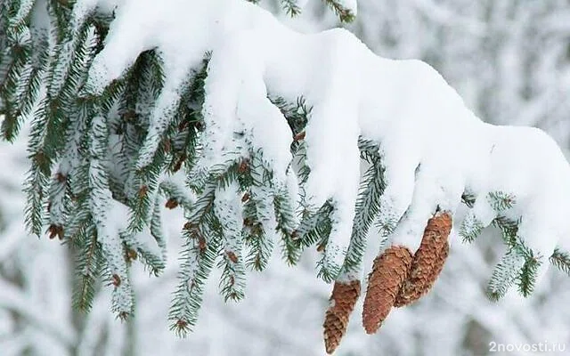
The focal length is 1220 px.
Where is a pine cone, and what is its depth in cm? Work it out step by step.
Position in the image: (427, 260)
Endpoints: (407, 304), (448, 213)
Size in pixels = sqrt((448 - 407)**2 + (304 - 213)**2) = 100 px
Physical size ~ 11.0 cm
Depth = focal length * physical size / size in pixels = 1220 * 11.0 / 100 = 134.2 cm
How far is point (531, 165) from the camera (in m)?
1.435
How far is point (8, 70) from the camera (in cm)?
155.8
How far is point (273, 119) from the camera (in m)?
1.338
